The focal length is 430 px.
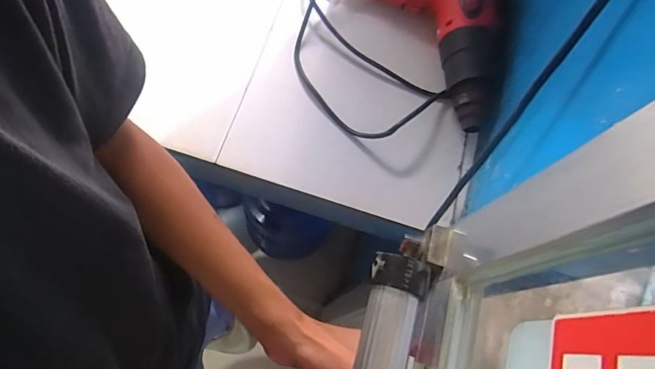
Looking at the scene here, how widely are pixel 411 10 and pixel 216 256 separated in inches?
17.21

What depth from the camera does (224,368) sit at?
3.823 ft

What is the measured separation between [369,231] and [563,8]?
1.137ft

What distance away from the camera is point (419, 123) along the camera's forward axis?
1.926 feet

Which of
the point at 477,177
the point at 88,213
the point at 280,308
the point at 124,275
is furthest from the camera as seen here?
the point at 477,177

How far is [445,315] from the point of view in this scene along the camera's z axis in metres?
0.343

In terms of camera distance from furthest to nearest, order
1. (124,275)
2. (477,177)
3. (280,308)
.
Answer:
(477,177)
(280,308)
(124,275)

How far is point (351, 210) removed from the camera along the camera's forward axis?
0.541 meters

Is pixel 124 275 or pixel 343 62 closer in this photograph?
pixel 124 275

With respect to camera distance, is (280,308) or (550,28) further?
(550,28)

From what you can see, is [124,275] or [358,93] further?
[358,93]

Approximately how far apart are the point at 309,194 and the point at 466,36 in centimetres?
27.1

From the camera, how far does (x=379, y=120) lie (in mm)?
617

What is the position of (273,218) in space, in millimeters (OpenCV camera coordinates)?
(-132, 81, 1006)

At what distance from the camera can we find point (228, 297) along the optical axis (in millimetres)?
372

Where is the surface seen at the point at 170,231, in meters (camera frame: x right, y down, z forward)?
(-0.138, 0.042, 0.362)

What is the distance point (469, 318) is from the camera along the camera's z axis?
338 millimetres

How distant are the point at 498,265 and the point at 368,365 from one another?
111 millimetres

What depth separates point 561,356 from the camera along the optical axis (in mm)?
219

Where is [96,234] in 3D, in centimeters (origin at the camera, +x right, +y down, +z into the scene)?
(-14.0, 3.0, 24.3)

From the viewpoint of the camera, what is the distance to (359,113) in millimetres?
625

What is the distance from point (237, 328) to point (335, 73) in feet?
2.763
